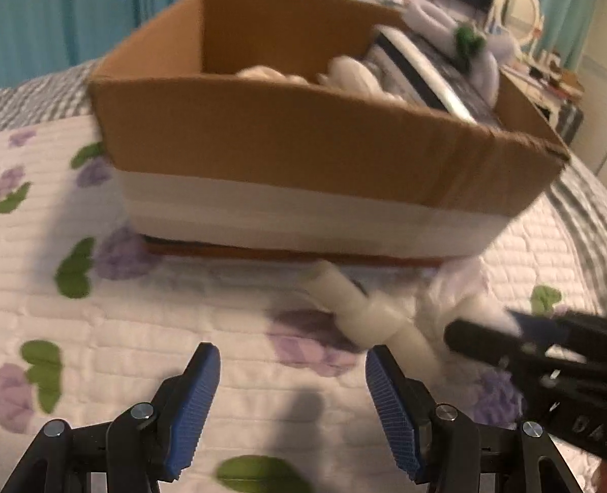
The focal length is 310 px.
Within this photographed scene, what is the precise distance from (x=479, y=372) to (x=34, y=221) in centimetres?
32.4

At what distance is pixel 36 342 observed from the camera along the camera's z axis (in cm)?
12.3

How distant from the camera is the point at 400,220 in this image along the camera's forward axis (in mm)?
137

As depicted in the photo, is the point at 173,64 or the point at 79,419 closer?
the point at 79,419

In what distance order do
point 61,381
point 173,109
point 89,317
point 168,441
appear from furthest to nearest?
1. point 89,317
2. point 61,381
3. point 173,109
4. point 168,441

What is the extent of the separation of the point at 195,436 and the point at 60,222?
187 millimetres

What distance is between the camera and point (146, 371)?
0.126 meters

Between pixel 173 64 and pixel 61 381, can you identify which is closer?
pixel 61 381

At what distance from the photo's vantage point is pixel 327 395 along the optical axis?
0.135 meters

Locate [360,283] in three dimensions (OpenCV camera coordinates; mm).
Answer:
(33, 21, 181)

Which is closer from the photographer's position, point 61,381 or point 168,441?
point 168,441

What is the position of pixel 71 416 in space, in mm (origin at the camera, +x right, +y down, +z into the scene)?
(-111, 79, 102)

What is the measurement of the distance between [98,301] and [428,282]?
0.199 meters

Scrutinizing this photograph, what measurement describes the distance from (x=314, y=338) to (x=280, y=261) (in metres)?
0.049

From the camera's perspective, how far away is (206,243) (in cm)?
15.3

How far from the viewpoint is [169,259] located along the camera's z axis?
0.167 meters

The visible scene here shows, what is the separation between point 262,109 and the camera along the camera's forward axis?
0.092 metres

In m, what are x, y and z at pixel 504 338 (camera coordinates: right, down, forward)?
(0.092, 0.039, 0.117)

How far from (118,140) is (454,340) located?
0.571ft

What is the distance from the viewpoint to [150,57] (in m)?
0.124

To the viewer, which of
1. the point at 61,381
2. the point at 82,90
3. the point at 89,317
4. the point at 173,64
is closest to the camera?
the point at 61,381

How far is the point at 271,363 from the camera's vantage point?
0.463 ft

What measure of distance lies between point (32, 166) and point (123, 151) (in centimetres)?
21.6
